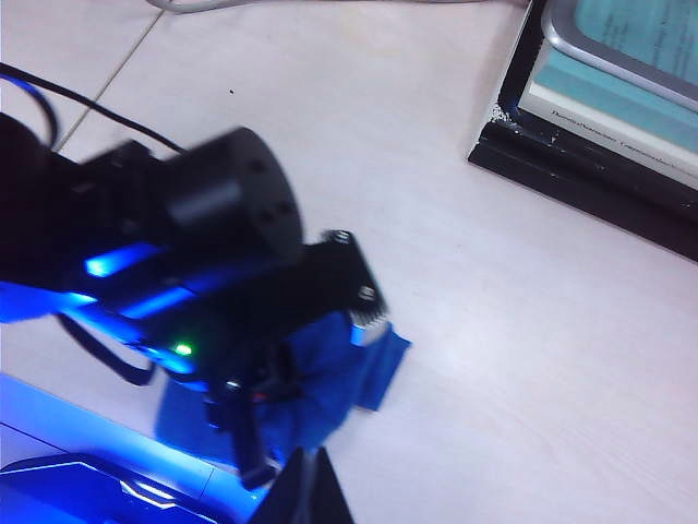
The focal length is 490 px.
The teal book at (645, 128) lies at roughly 41.0 centimetres from the camera.
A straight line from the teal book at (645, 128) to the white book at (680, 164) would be 4.6 centimetres long.
